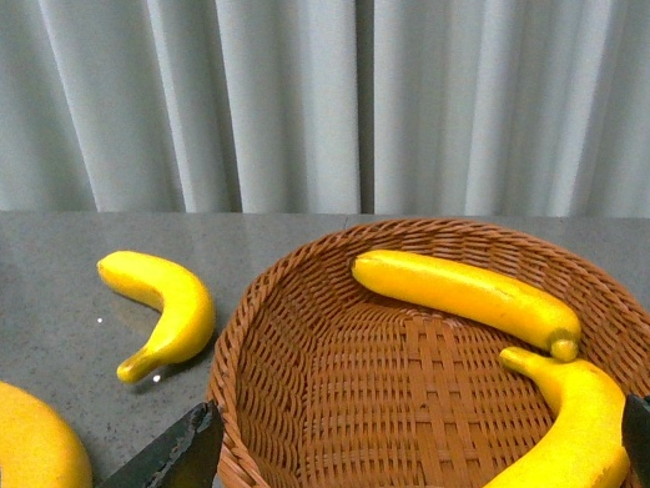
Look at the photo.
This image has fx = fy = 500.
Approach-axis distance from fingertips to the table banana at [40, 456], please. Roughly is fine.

0.10 meters

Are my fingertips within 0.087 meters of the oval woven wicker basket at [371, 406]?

No

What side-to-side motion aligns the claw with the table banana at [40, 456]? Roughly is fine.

Left: 0.17 meters

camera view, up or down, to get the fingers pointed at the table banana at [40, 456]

Down

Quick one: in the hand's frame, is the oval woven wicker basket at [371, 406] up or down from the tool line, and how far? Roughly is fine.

Down: 0.15 meters

